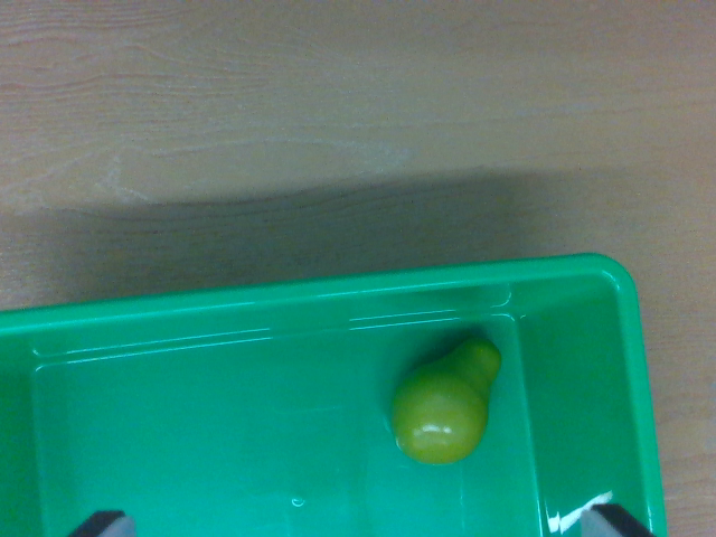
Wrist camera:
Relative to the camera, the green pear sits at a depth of 43.2 cm.
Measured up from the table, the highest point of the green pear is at 6.8 cm.
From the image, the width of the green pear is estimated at 5.8 cm.
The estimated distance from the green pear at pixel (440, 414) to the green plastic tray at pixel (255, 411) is 13.5 cm.
